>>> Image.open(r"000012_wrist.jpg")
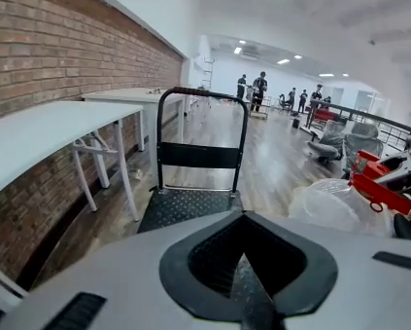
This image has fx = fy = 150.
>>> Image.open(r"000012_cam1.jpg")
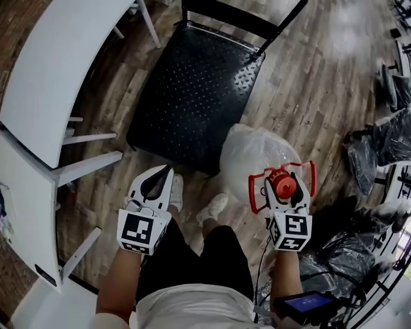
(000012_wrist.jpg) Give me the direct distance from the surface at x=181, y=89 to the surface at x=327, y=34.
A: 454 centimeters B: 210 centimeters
A: 454 centimeters
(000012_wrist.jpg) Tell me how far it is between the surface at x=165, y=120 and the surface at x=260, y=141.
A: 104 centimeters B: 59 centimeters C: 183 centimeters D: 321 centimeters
C: 183 centimeters
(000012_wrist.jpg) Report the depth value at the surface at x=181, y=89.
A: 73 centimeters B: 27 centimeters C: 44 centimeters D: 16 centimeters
A: 73 centimeters
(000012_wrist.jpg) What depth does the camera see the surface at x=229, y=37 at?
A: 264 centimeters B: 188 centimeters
A: 264 centimeters
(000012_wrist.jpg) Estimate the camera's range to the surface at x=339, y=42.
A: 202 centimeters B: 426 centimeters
A: 202 centimeters
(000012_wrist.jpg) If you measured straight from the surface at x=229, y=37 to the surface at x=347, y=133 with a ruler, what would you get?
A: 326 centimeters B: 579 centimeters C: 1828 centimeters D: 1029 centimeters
A: 326 centimeters
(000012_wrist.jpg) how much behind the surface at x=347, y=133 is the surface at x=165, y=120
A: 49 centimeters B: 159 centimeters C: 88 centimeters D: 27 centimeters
B: 159 centimeters
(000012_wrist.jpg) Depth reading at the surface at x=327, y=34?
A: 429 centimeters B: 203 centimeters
B: 203 centimeters
